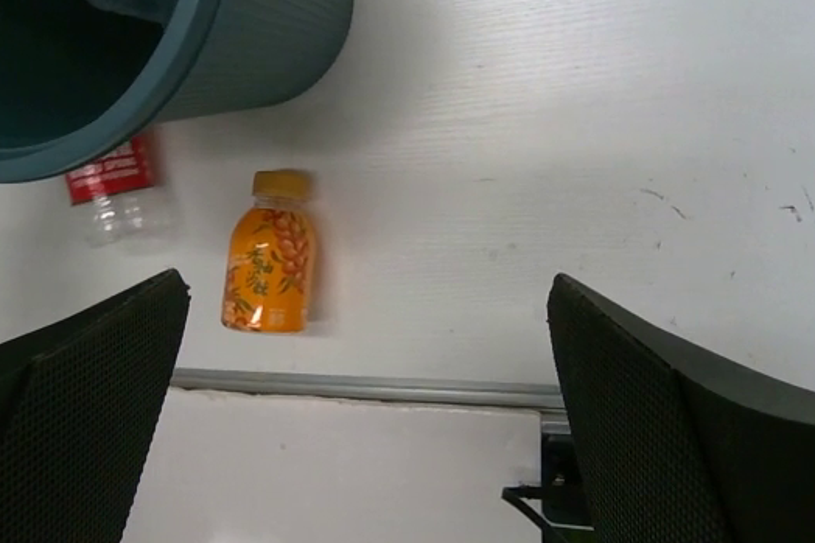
Looking at the picture, what's the actual width of the orange bottle seen at (x=268, y=273), in centimetres? Roughly is fine. Answer in JSON.
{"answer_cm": 7}

how long the orange bottle seen at (x=268, y=273) is, in centimetres? Roughly is fine. Answer in JSON.
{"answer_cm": 12}

I need to know which is nearer the camera, the red-label bottle seen at (x=122, y=192) or the bin seen at (x=268, y=7). Answer in JSON.
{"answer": "bin"}

